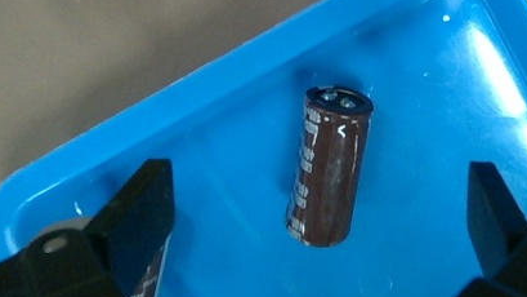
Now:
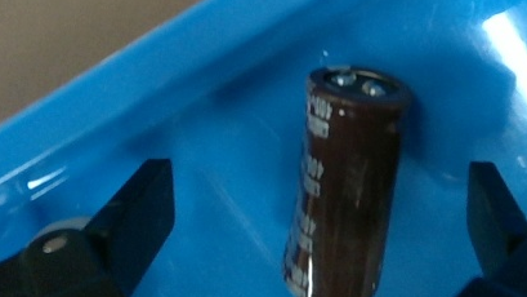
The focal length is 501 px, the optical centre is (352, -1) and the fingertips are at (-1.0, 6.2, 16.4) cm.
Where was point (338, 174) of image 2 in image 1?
[324, 159]
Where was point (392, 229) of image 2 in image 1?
[358, 192]
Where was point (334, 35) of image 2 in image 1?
[322, 63]
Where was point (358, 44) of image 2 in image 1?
[338, 69]
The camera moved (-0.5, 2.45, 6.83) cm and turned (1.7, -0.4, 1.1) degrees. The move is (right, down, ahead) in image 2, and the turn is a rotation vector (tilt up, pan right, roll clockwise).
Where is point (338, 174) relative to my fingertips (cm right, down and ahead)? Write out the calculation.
Same point in image 1: (324, 159)
Lens distortion: small
Without the rotation = (324, 159) rotated by (-1.7, 0.4, -1.1) degrees = (330, 176)
Shift in x = 330 - 338 = -8 px, too small to triangulate
Depth ≈ 12.5 cm
Right of the camera = (x - centre x) · depth / focal length = (338 - 352) · 12.5 / 501 = -0.3 cm
Down from the camera = (y - centre y) · depth / focal length = (174 - (-1)) · 12.5 / 501 = 4.4 cm
Offset = (right, down, depth) - fingertips = (-0.3, 4.4, 12.5) - (-1.0, 6.2, 16.4) = (0.7, -1.8, -3.9) cm
Between the fingers? no
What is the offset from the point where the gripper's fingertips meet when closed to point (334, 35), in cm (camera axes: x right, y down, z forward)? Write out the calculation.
Same point in image 1: (322, 63)
Lens distortion: small
Without the rotation = (322, 63) rotated by (-1.7, 0.4, -1.1) degrees = (327, 79)
Shift in y = 79 - 35 = 44 px
Pixels from centre = 79 - (-1) = 80 px
Depth = (focal length · move down - pixels from centre · move ahead) / shift = (501 · 2.45 - 80 · 6.83) / 44 = (1227.45 - 546.4) / 44 = 681.05 / 44 = 15.5 cm
Right of the camera = (x - centre x) · depth / focal length = (334 - 352) · 15.5 / 501 = -0.6 cm
Down from the camera = (y - centre y) · depth / focal length = (35 - (-1)) · 15.5 / 501 = 1.1 cm
Offset = (right, down, depth) - fingertips = (-0.6, 1.1, 15.5) - (-1.0, 6.2, 16.4) = (0.4, -5.1, -0.9) cm
Between the fingers? no
